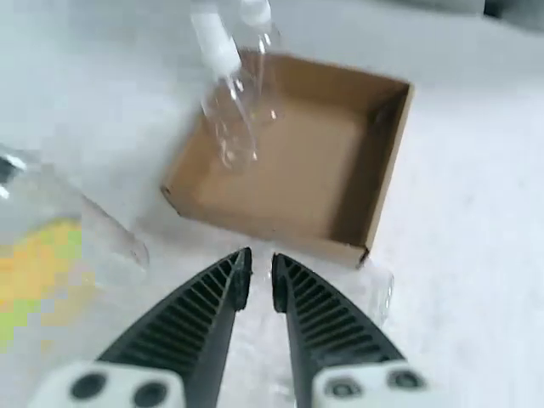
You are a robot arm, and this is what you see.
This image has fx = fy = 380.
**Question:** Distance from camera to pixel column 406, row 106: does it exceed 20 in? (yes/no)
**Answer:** no

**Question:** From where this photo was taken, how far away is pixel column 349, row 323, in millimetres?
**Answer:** Around 96 mm.

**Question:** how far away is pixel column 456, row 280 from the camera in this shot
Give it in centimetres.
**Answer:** 30.0 cm from the camera.

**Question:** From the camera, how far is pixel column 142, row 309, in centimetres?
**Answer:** I'd estimate 29.9 cm.

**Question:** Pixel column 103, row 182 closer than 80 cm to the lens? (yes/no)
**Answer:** yes

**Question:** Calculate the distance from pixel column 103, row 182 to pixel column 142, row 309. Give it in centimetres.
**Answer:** I get 12.9 cm.

